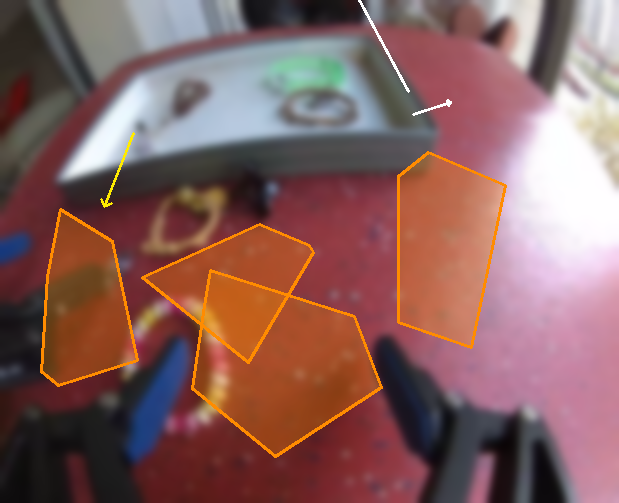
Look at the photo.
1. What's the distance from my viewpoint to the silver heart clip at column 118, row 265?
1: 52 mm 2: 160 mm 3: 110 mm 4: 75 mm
2
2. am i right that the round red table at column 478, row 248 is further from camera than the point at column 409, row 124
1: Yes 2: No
2
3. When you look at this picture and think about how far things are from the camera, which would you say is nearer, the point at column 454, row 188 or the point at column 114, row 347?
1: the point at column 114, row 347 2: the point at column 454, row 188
1
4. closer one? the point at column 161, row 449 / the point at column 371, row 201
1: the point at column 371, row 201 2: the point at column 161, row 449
2
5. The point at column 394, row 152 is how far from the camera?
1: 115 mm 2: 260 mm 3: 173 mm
3
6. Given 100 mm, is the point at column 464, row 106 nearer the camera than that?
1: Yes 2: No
2
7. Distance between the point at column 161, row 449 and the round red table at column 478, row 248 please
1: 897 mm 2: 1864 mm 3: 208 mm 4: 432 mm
3
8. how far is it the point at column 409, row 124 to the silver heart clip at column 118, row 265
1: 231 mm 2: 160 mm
1
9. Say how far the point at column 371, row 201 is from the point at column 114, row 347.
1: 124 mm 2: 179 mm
2
